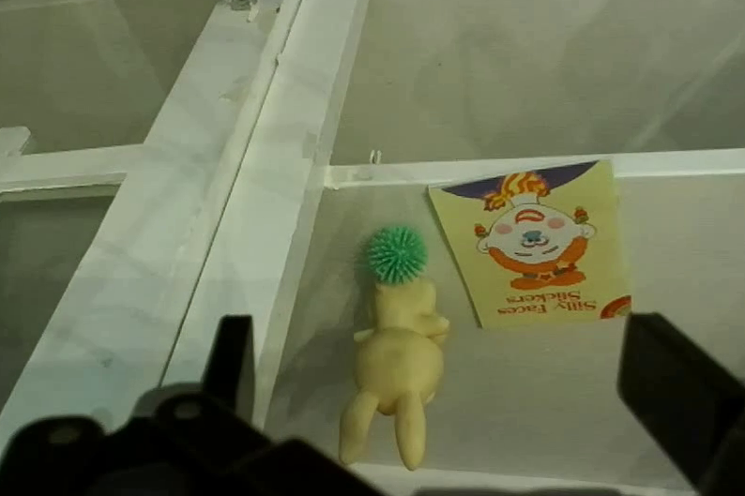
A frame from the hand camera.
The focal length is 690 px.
What width must the gripper clear to close on the spiky green ball (cm)? Spell it out.
=> four centimetres
Camera-to-sticker card range (cm)? Spell it out.
=> forty-four centimetres
Find the distance between the spiky green ball and the camera. I need it in cm. Spell it out.
=> forty-four centimetres
Measure the sticker card at (543, 246) to the spiky green ball at (398, 256), straight line. I need it in cm. Spell it out.
=> nine centimetres
